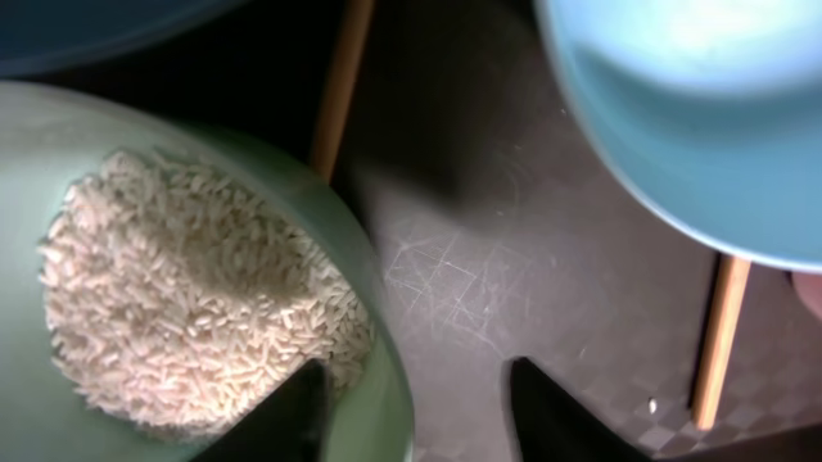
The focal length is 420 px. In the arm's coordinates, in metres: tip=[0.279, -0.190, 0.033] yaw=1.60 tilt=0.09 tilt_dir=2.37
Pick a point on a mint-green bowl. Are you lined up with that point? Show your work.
Mint-green bowl: at (64, 127)
Going straight down, the gripper lands at: (403, 291)
Error right in the picture ≈ -0.074 m
Error up in the picture ≈ 0.053 m
Picture right, in the arm's axes = (cos(yaw), sin(yaw)) = (cos(1.60), sin(1.60)) = (-0.029, 1.000)
Picture up, in the arm's axes = (-sin(yaw), cos(yaw)) = (-1.000, -0.029)
Move = error right × picture right + error up × picture up = -0.074 × (-0.029, 1.000) + 0.053 × (-1.000, -0.029) = (-0.051, -0.076) m
Target = tip + move = (0.279, -0.190) + (-0.051, -0.076) = (0.228, -0.266) m
Distance to move = √((-0.051)² + (-0.076)²) = 0.092 m
Lined up (within 0.02 m)? 0.092 ≥ 0.02, so no
